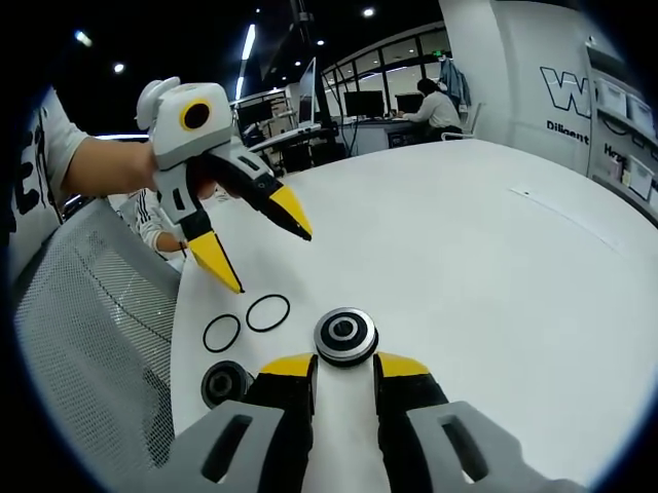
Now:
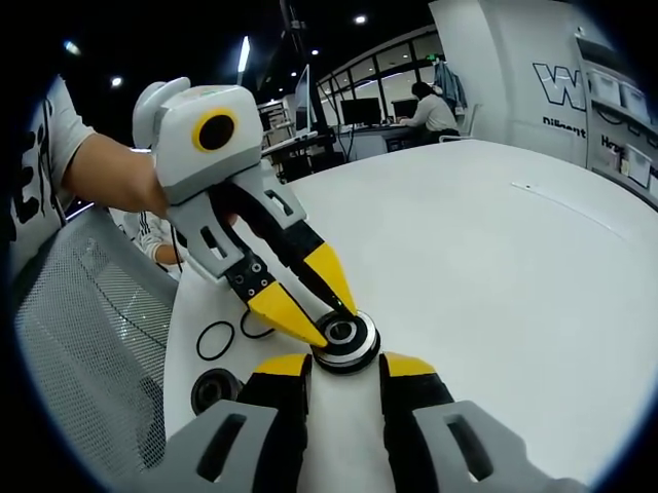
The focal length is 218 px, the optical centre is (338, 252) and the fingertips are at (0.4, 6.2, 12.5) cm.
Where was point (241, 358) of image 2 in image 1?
[248, 351]
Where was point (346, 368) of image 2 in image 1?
[347, 362]
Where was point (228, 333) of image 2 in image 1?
[234, 326]
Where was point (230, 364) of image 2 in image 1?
[238, 356]
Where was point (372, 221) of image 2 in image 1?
[372, 219]
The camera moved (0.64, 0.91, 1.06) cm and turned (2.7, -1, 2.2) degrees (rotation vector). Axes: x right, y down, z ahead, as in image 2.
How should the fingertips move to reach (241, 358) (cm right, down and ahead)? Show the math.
Match in image 1: (248, 351)
Lens distortion: too large to triangulate
Depth: about 13.9 cm
Right of the camera: about -7.4 cm
Down from the camera: about 8.1 cm
Offset = (right, down, depth) - fingertips = (-7.4, 8.1, 13.9) - (0.4, 6.2, 12.5) = (-7.8, 1.9, 1.4) cm
Is that point where the fingertips would close? no
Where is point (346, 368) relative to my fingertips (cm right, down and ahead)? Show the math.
Match in image 1: (347, 362)
Lens distortion: small
With the camera's turn undone = (347, 362) rotated by (-2.7, 1, -2.2) degrees = (356, 375)
Parallax in x = 356 - 346 = 10 px
Pixels from centre = 356 - 338 = 18 px
Depth = (focal length * move right - pixels from centre * move ahead) / parallax = (218 * 0.64 - 18 * 1.06) / 10 = (139.52 - 19.08) / 10 = 120.44 / 10 = 12.0 cm
Right of the camera: about 0.4 cm
Down from the camera: about 7.1 cm
Offset = (right, down, depth) - fingertips = (0.4, 7.1, 12.0) - (0.4, 6.2, 12.5) = (0.0, 0.9, -0.5) cm
Is that point where the fingertips would close? yes
